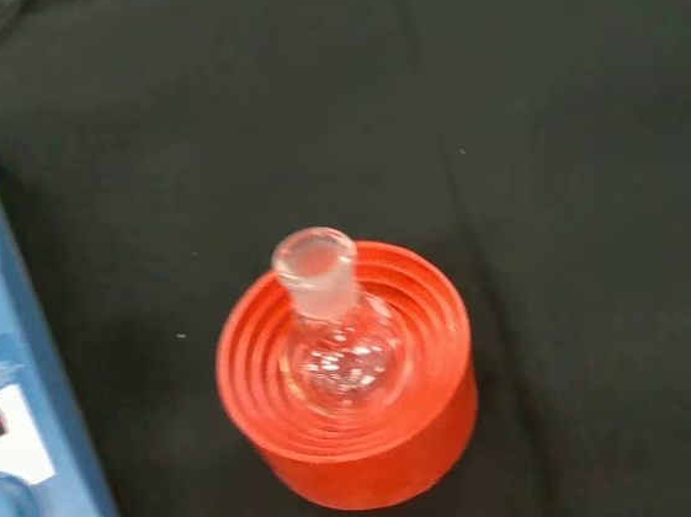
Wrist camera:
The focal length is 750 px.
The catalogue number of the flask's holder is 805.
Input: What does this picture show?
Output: A clear glass round-bottom flask sits in a red ridged holder on a dark surface, with part of a blue object at the left edge.
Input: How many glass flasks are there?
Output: There is one glass flask.
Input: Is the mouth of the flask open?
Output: Yes, it has no stopper.
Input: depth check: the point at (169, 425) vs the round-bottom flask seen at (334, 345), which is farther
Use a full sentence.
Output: Comparing the point at (169, 425) with the round-bottom flask seen at (334, 345), the object at greater depth is the point at (169, 425).
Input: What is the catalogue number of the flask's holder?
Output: It is 805.
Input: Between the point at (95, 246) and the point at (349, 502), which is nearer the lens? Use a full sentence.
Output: Of the point at (349, 502) and the point at (95, 246), the shallower in depth is the point at (349, 502).
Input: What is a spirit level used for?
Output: A spirit level is used to check whether a surface is perfectly horizontal or vertical.
